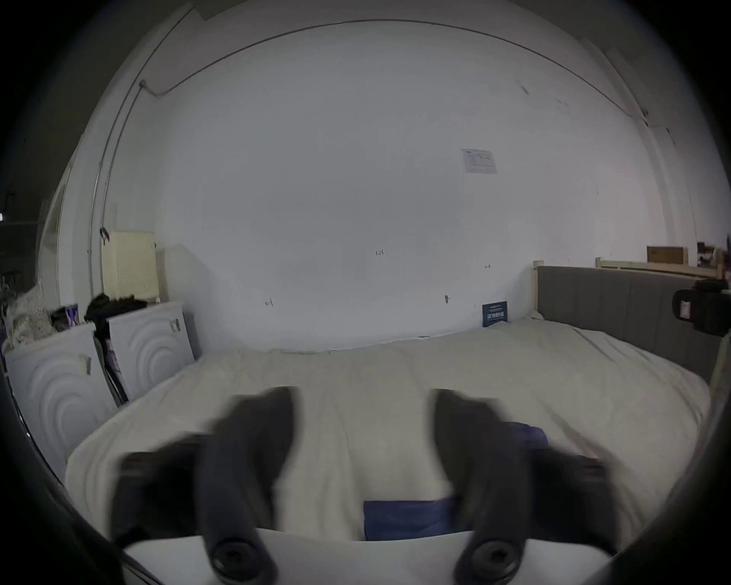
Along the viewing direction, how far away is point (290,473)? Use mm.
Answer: 326 millimetres.
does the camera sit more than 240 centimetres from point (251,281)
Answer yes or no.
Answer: No.
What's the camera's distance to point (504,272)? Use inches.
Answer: 44 inches.
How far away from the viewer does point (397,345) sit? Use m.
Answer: 1.03 metres.
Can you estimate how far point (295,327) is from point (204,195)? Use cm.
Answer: 108 centimetres.
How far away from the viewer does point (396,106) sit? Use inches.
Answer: 40 inches.
